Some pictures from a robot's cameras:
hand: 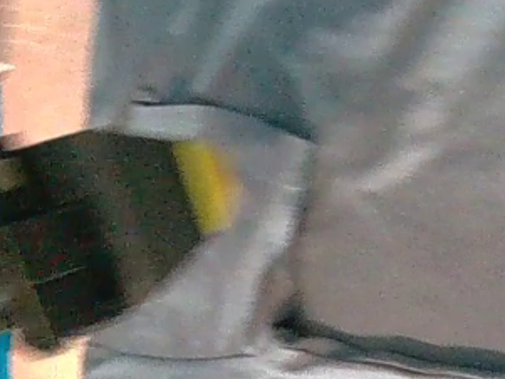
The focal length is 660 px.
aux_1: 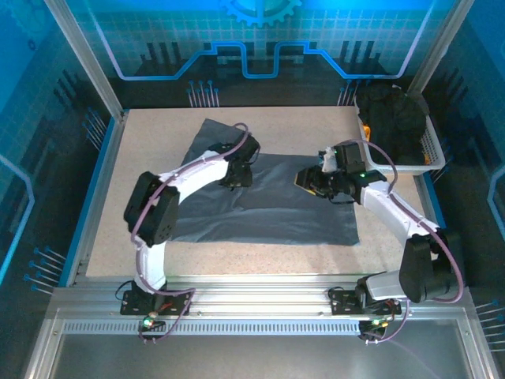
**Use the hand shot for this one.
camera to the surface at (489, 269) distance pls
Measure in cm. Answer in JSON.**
{"result_cm": 23.3}

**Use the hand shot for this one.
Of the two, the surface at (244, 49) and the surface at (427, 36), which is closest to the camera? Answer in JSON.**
{"result": "surface at (427, 36)"}

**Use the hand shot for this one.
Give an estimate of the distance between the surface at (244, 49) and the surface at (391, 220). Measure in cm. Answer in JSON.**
{"result_cm": 13.9}

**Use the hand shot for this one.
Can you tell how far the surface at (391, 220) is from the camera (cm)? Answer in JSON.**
{"result_cm": 27.3}

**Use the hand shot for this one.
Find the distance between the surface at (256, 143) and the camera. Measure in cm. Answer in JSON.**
{"result_cm": 34.8}

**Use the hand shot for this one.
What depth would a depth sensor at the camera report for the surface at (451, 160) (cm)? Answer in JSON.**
{"result_cm": 24.9}

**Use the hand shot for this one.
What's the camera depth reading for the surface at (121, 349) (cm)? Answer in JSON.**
{"result_cm": 45.9}

